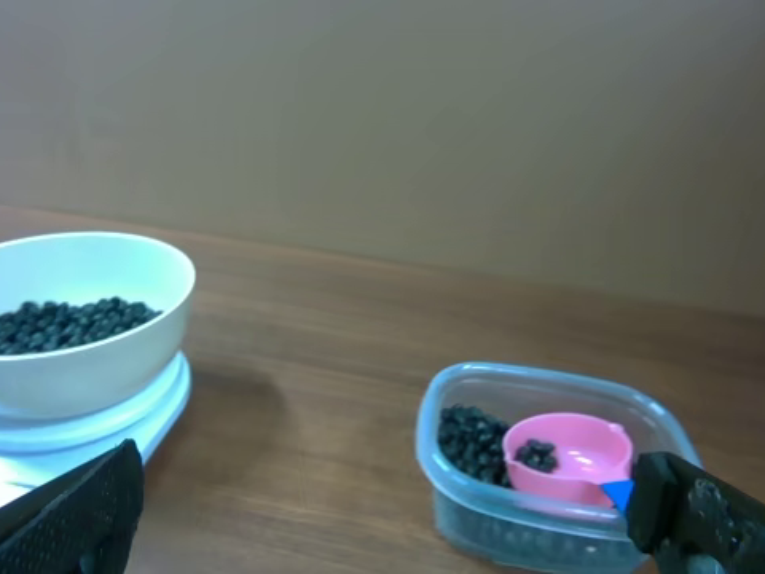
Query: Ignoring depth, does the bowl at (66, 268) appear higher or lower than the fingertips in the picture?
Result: The bowl at (66, 268) is higher in the picture.
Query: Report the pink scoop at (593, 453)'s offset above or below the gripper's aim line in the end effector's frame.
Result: The gripper should go 16.3cm down.
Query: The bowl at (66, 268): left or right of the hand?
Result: Left!
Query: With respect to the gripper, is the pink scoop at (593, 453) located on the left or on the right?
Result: Right, that's it.
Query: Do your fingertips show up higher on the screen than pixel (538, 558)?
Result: Yes.
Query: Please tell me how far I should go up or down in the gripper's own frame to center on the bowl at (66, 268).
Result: You'd move 8.2cm down.
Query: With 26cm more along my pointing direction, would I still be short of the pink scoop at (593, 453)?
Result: no
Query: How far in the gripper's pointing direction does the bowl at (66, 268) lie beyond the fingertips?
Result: 29.5cm in the pointing direction.
